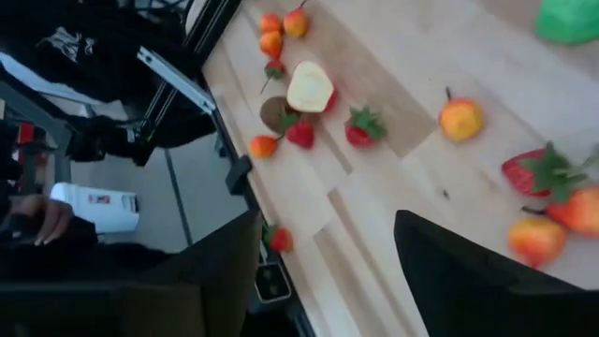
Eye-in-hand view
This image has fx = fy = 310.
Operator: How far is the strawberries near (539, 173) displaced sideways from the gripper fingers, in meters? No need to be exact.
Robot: right by 0.14 meters
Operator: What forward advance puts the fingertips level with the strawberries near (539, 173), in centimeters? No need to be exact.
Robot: 8 centimeters
